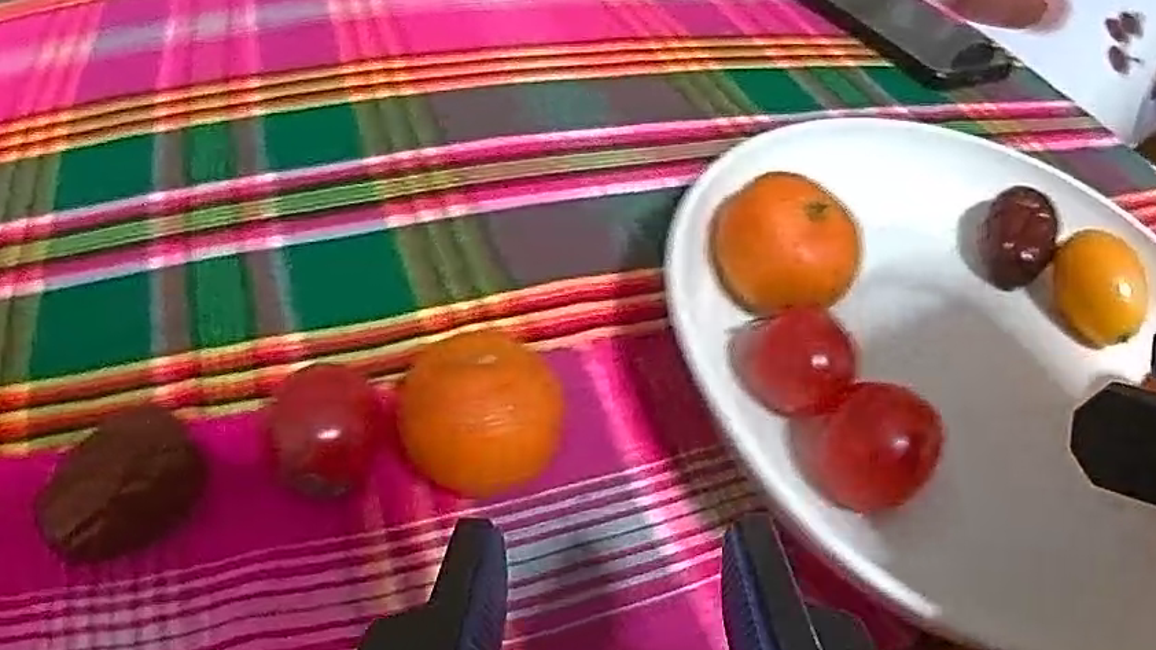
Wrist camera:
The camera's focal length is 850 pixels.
By the rule that equal-sized things look smaller with distance, which of two equal-sized objects at these positions would seem smallest, the brown date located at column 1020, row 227 or the brown fruit located at column 135, row 476?
the brown date

Someone faces the lens and wants the brown date. Starting from the orange located at column 784, row 239, which way should they reach, their left or right?
left

If the brown date tows the red tomato located at column 791, row 357 behind it, which way is the pair heading in the image, left or right?
right

If a sonar at the camera pinged, whose echo would come back first, the brown date or the brown fruit located at column 135, row 476?
the brown fruit

If rows were numbered upward starting from the bottom edge, which of the red tomato located at column 791, row 357 or the orange located at column 784, row 239 would be in a higher-numbered row?
the orange

Would pushing the red tomato located at column 791, row 357 toward the brown fruit located at column 135, row 476 send it rightward in this image?
no

